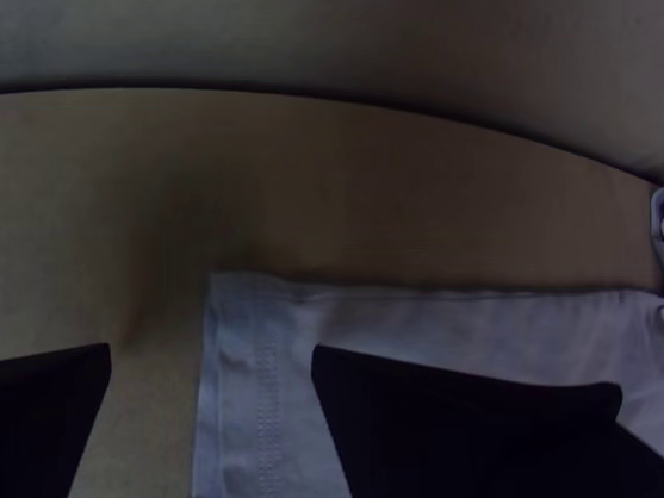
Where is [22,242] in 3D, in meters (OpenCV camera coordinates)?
(-0.100, -0.002, 0.108)

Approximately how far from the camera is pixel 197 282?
5.09 inches

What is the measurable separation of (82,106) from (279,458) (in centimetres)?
14.7

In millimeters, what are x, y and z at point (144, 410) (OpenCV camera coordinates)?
(-55, 51, 111)

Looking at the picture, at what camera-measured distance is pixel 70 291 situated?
0.11m

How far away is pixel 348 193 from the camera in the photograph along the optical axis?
16.3 centimetres

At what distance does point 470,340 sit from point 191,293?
0.12 meters

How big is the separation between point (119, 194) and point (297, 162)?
68 millimetres

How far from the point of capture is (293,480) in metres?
0.12

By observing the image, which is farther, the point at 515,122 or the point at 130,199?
the point at 515,122

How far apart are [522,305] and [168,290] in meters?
0.16

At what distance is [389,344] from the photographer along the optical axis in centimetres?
15.3

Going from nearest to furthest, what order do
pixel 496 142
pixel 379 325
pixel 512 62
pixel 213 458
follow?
pixel 213 458
pixel 379 325
pixel 512 62
pixel 496 142

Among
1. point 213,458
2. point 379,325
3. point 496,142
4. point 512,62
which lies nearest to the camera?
point 213,458

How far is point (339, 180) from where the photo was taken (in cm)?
16.2

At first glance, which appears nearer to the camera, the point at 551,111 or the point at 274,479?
the point at 274,479

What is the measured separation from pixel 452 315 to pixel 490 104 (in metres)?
0.12

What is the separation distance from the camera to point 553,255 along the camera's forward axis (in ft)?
0.70

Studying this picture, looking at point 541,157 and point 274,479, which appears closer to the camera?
point 274,479

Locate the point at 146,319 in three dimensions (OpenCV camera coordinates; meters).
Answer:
(-0.058, 0.023, 0.119)

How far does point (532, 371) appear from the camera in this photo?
18.2 cm

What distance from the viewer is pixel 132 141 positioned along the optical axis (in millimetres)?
133

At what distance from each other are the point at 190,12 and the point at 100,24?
0.04m
